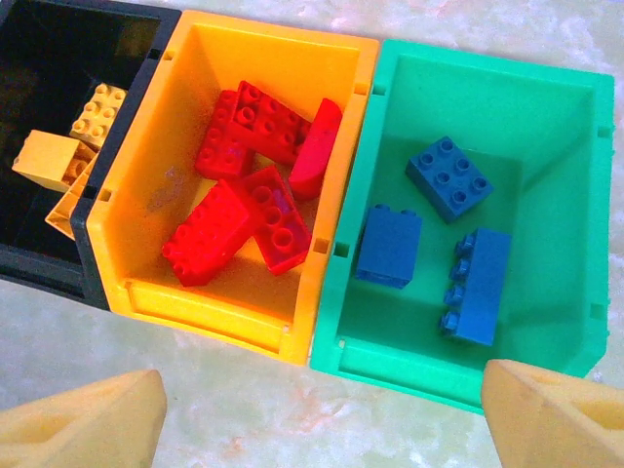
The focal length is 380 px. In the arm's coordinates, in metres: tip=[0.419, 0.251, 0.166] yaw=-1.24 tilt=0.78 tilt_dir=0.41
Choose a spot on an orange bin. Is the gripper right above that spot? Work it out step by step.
Orange bin: pixel (210, 312)
Going straight down, the gripper lands at: (338, 375)
Error right in the image ≈ -0.069 m
Error up in the image ≈ 0.034 m
Image right, in the arm's axes = (cos(yaw), sin(yaw)) = (cos(-1.24), sin(-1.24)) = (0.325, -0.946)
Image up, in the arm's axes = (-sin(yaw), cos(yaw)) = (0.946, 0.325)
Move = error right × image right + error up × image up = -0.069 × (0.325, -0.946) + 0.034 × (0.946, 0.325) = (0.010, 0.076) m
Goal = tip + move = (0.419, 0.251) + (0.010, 0.076) = (0.429, 0.327) m
Length of the move = √(0.010² + 0.076²) = 0.077 m
Lined up (within 0.02 m)? 0.077 ≥ 0.02, so no
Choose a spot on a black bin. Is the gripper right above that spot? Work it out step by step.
Black bin: pixel (128, 40)
Going straight down, the gripper lands at: (338, 375)
Error right in the image ≈ -0.131 m
Error up in the image ≈ 0.211 m
Image right, in the arm's axes = (cos(yaw), sin(yaw)) = (cos(-1.24), sin(-1.24)) = (0.325, -0.946)
Image up, in the arm's axes = (-sin(yaw), cos(yaw)) = (0.946, 0.325)
Move = error right × image right + error up × image up = -0.131 × (0.325, -0.946) + 0.211 × (0.946, 0.325) = (0.157, 0.193) m
Goal = tip + move = (0.419, 0.251) + (0.157, 0.193) = (0.576, 0.444) m
Length of the move = √(0.157² + 0.193²) = 0.249 m
Lined up (within 0.02 m)? 0.249 ≥ 0.02, so no
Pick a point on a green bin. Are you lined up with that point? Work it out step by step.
Green bin: pixel (546, 108)
Going straight down, the gripper lands at: (338, 375)
Error right in the image ≈ 0.122 m
Error up in the image ≈ 0.137 m
Image right, in the arm's axes = (cos(yaw), sin(yaw)) = (cos(-1.24), sin(-1.24)) = (0.325, -0.946)
Image up, in the arm's axes = (-sin(yaw), cos(yaw)) = (0.946, 0.325)
Move = error right × image right + error up × image up = 0.122 × (0.325, -0.946) + 0.137 × (0.946, 0.325) = (0.169, -0.071) m
Goal = tip + move = (0.419, 0.251) + (0.169, -0.071) = (0.588, 0.180) m
Length of the move = √(0.169² + (-0.071)²) = 0.183 m
Lined up (within 0.02 m)? 0.183 ≥ 0.02, so no
